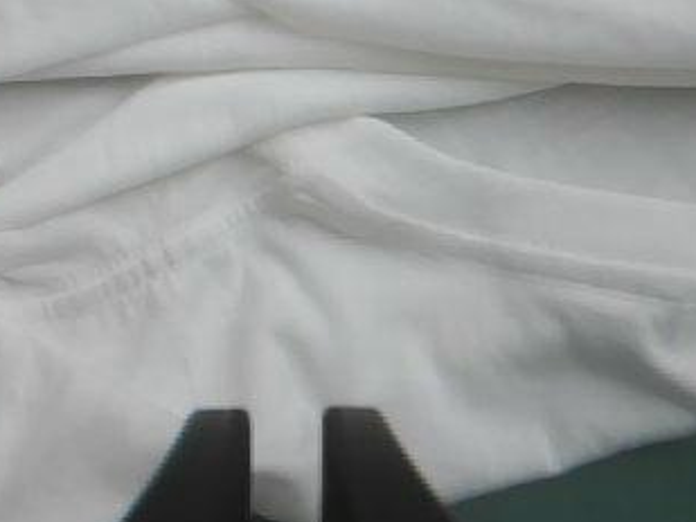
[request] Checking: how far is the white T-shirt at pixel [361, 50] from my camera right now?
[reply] Approximately 28.6 centimetres.
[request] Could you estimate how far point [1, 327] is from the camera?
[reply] Approximately 26.7 centimetres.
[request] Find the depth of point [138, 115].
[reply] Approximately 28.0 centimetres.
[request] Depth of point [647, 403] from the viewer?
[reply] Approximately 27.6 centimetres.
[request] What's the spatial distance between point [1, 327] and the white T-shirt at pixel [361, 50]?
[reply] Approximately 11.4 centimetres.
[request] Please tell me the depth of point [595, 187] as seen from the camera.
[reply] Approximately 28.8 centimetres.
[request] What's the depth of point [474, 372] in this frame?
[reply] Approximately 27.0 centimetres.
